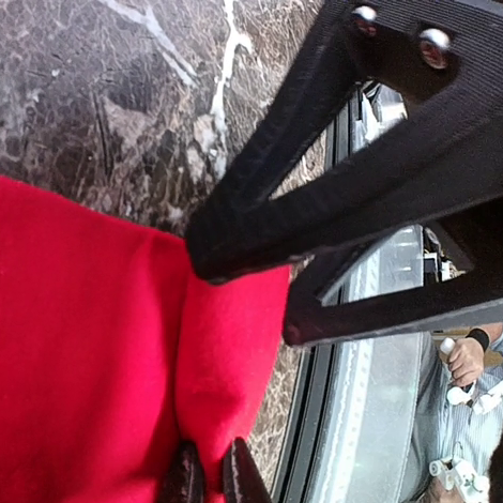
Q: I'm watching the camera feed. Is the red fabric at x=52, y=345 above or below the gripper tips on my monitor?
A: above
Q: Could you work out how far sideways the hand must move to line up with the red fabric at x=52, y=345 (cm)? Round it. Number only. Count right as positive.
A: -3
